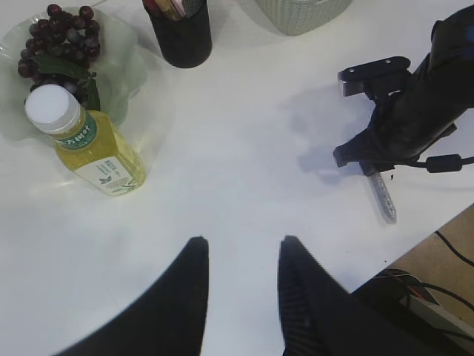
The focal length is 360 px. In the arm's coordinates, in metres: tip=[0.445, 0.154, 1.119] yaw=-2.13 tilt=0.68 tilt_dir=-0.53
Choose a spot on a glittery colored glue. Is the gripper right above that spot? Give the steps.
Glittery colored glue: pixel (384, 197)
Going straight down, the gripper lands at: (244, 277)
Error right in the image ≈ 0.184 m
Error up in the image ≈ 0.103 m
Image right, in the arm's axes = (cos(yaw), sin(yaw)) = (cos(-2.13), sin(-2.13)) = (-0.531, -0.848)
Image up, in the arm's axes = (-sin(yaw), cos(yaw)) = (0.848, -0.531)
Move = error right × image right + error up × image up = 0.184 × (-0.531, -0.848) + 0.103 × (0.848, -0.531) = (-0.010, -0.211) m
New position = tip + move = (0.445, 0.154) + (-0.010, -0.211) = (0.435, -0.057) m
Distance to move = √((-0.010)² + (-0.211)²) = 0.211 m
Lined up (within 0.02 m)? 0.211 ≥ 0.02, so no
